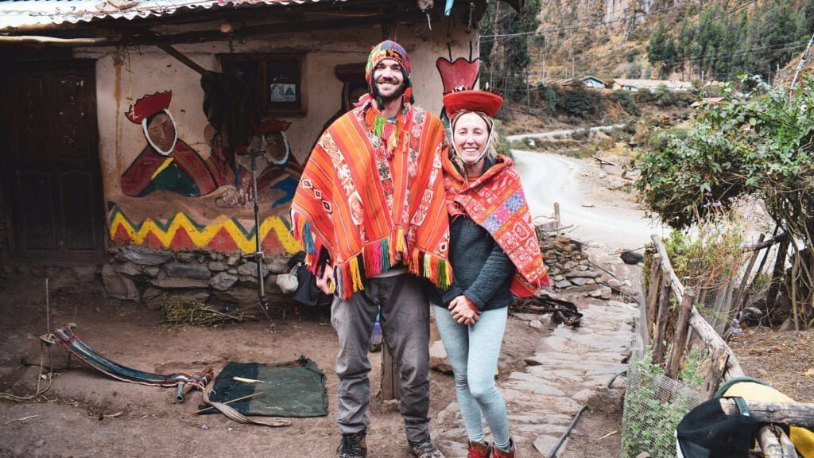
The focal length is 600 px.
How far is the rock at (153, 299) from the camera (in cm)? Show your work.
Edge pixels: (141, 298), (165, 298)
Real size ≈ 25.9 cm
Size in the image = 165 - 141 = 24 px
Distance = focal length · real size / size in the image = 600 · 25.9 / 24 = 647.5 cm
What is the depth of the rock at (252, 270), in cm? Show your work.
Edge pixels: (237, 268), (269, 271)
Real size ≈ 33.3 cm
Size in the image = √((269 - 237)² + (271 - 268)²) = 32 px
Distance = focal length · real size / size in the image = 600 · 33.3 / 32 = 624.4 cm
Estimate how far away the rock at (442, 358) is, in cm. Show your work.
Edge pixels: (435, 340), (446, 373)
Real size ≈ 27.4 cm
Size in the image = √((446 - 435)² + (373 - 340)²) = 35 px
Distance = focal length · real size / size in the image = 600 · 27.4 / 35 = 469.7 cm
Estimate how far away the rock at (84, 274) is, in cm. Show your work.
Edge pixels: (73, 271), (99, 271)
Real size ≈ 27.5 cm
Size in the image = 99 - 73 = 26 px
Distance = focal length · real size / size in the image = 600 · 27.5 / 26 = 634.6 cm
